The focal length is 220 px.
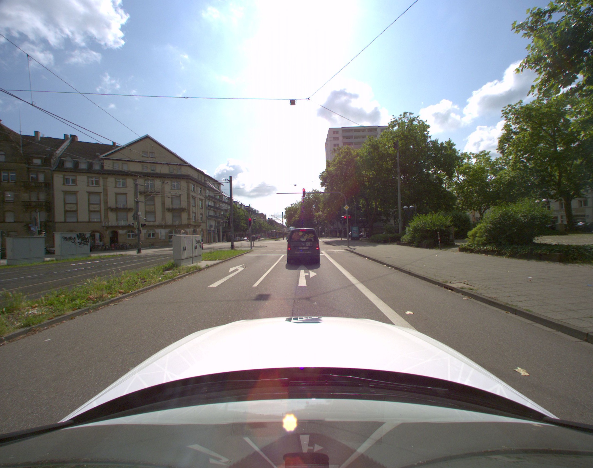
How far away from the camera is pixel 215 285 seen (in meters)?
6.74

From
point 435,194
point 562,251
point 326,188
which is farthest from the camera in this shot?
point 326,188

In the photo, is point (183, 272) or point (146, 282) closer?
point (146, 282)

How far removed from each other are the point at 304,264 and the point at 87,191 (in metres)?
54.5

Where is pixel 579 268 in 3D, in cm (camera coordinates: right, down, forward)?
(831, 105, 661)

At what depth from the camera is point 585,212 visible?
48113 mm

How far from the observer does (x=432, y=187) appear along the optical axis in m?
38.3

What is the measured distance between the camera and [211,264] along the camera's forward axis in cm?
1070

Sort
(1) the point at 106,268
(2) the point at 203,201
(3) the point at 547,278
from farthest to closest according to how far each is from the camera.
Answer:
(2) the point at 203,201 > (1) the point at 106,268 > (3) the point at 547,278

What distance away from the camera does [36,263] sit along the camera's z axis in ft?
48.4

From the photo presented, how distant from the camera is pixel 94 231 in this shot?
44335 mm

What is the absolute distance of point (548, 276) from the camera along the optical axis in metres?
5.96

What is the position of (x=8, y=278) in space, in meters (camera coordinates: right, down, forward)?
(-11.60, 1.82, 8.82)

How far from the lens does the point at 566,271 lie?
635 cm

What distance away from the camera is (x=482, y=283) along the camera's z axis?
5.76m

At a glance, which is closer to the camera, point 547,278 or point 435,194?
point 547,278

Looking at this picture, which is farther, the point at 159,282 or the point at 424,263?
the point at 424,263

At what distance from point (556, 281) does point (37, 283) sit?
50.4ft

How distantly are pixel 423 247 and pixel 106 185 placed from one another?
189 ft

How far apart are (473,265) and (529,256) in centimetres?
261

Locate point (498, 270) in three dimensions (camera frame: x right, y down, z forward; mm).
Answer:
(6399, 1205, 7161)

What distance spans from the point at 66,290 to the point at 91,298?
1.60 metres

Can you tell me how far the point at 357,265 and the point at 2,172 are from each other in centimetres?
6392
